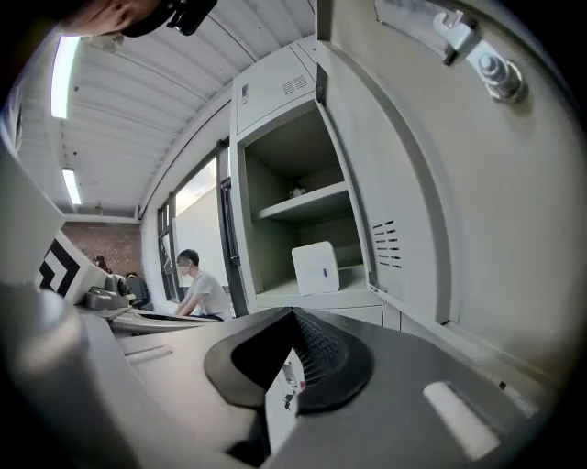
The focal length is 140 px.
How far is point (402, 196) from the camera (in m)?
0.10
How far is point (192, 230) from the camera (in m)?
1.77
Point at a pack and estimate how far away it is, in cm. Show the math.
Pixel: (316, 268)
Opposite edges: (311, 243), (321, 293)
Span in the image = √((321 - 311)² + (293 - 243)²) = 51 px
Actual span ≈ 9.1 cm
Depth = focal length · actual span / span in the image = 140 · 9.1 / 51 = 25.0 cm
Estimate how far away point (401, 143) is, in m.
0.08
